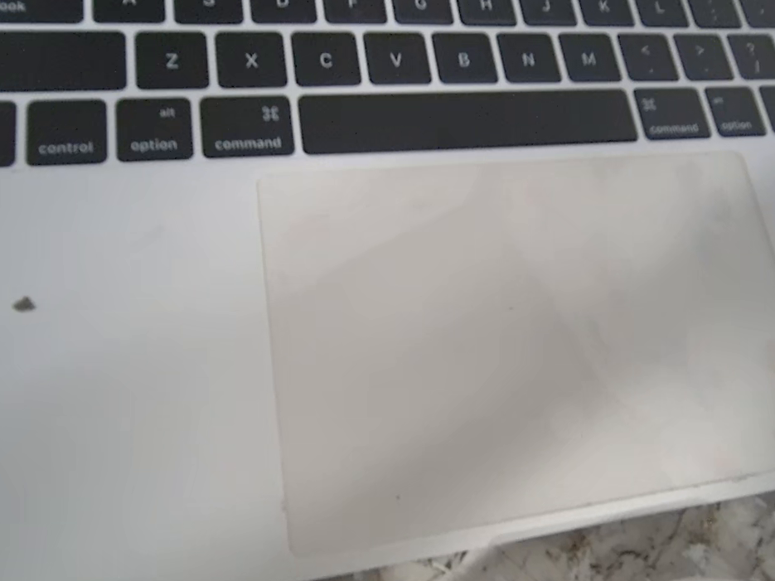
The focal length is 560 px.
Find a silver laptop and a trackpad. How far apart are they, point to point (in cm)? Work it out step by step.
Silver laptop: pixel (397, 210), depth ≈ 14.2 cm
Trackpad: pixel (540, 342), depth ≈ 13.9 cm
Difference in the image plane ≈ 4.8 cm
Depth difference = 14.2 − 13.9 = 0.3 cm
Straight-line distance = √(difference in the image plane² + depth difference²) = √(4.8² + 0.3²) = 4.8 cm
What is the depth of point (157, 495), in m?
0.115
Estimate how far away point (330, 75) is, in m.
0.148
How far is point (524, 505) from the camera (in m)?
0.128
